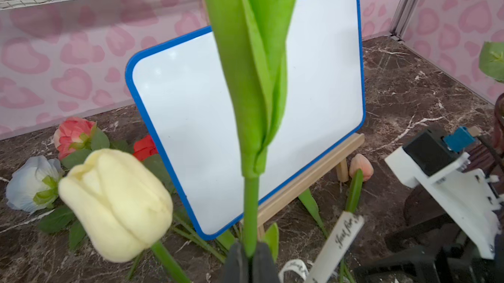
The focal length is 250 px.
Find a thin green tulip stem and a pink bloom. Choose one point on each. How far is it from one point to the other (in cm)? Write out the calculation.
Thin green tulip stem: pixel (251, 182), depth ≈ 7.9 cm
Pink bloom: pixel (72, 134), depth ≈ 44.9 cm
Difference in the image plane ≈ 31.7 cm
Depth difference = 44.9 - 7.9 = 37.0 cm
Distance = sqrt(difference in the image plane^2 + depth difference^2) = sqrt(31.7^2 + 37.0^2) = 48.7 cm
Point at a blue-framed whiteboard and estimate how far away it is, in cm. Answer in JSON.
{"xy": [174, 73], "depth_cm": 22.5}
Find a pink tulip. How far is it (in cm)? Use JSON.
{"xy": [360, 163], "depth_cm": 42.2}
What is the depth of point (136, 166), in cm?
10.8
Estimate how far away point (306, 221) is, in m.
0.388
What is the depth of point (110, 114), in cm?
54.9
